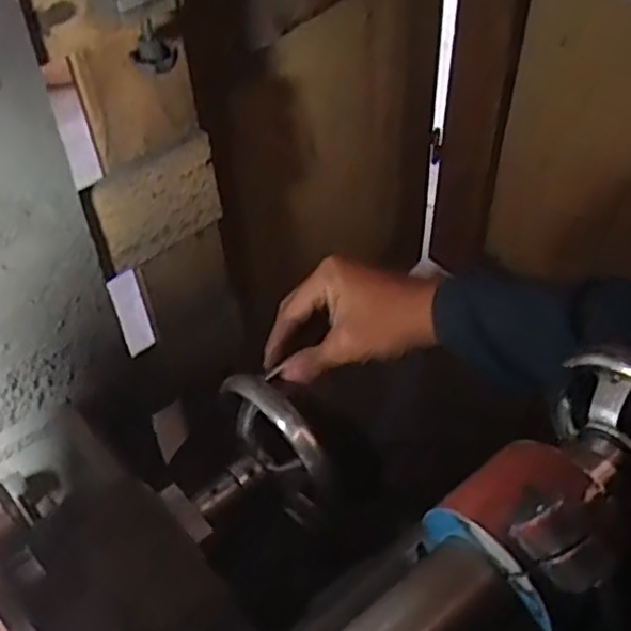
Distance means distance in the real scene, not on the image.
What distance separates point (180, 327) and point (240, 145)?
32.3 cm

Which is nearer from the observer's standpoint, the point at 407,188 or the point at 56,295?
the point at 56,295

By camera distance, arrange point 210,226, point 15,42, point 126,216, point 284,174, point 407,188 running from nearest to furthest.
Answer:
1. point 15,42
2. point 126,216
3. point 210,226
4. point 284,174
5. point 407,188

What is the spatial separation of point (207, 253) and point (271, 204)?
0.371 m

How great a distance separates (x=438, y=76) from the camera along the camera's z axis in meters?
1.274

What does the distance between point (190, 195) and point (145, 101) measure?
110mm

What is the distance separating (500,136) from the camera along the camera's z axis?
140.7cm

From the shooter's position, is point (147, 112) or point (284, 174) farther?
point (284, 174)

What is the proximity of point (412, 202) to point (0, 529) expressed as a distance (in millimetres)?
1171

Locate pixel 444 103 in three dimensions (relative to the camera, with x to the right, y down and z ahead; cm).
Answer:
(22.1, -36.5, 130.8)

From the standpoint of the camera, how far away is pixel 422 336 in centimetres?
51.4

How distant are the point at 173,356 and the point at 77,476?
274mm

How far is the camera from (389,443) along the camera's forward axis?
0.878 meters

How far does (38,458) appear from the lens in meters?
0.643

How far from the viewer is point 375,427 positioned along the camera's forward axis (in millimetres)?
869

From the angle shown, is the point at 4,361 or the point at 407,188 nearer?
the point at 4,361

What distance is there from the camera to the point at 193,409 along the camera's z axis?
0.916 m

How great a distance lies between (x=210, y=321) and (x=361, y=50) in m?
0.505

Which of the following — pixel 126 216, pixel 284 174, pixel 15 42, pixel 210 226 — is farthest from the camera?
pixel 284 174

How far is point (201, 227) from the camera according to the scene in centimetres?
78.7

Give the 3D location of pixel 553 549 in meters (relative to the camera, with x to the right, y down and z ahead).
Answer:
(0.103, 0.102, 0.325)

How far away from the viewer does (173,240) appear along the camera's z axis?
2.518 feet

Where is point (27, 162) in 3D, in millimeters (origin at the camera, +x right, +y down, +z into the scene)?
(-224, -119, 581)
